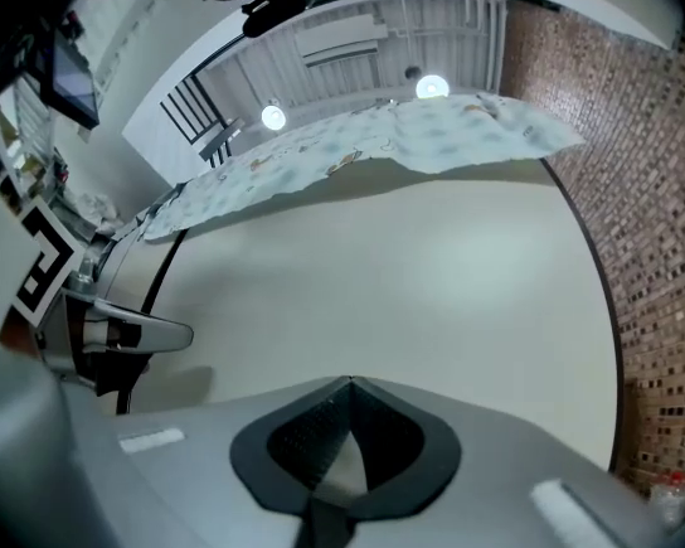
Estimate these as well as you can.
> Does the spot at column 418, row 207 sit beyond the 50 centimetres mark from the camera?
No
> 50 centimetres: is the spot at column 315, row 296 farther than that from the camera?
No
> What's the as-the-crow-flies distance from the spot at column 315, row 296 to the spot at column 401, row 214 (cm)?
14.4
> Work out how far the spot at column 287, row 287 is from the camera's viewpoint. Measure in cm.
23.6
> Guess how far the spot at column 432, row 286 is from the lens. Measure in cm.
17.0
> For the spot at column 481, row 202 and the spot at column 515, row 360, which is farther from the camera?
spot at column 481, row 202
